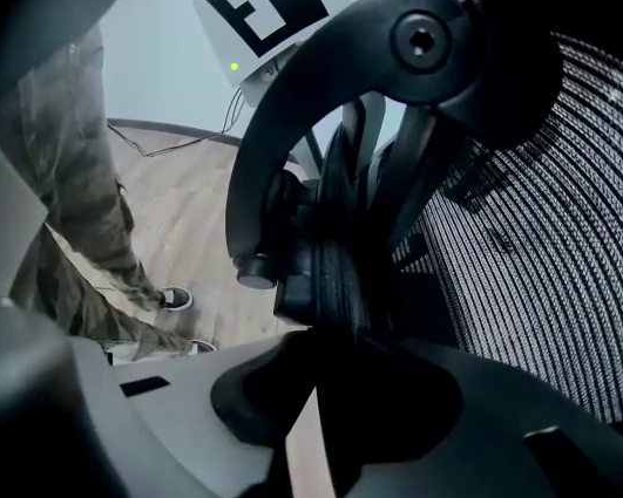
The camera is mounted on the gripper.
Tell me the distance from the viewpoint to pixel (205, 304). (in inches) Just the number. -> 32.3
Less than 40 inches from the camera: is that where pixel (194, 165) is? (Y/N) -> N
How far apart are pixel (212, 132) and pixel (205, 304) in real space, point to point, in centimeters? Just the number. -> 153.1
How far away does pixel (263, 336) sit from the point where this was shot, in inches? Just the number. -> 32.8
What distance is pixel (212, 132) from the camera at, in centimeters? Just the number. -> 140.5
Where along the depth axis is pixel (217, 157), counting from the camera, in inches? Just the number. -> 52.7
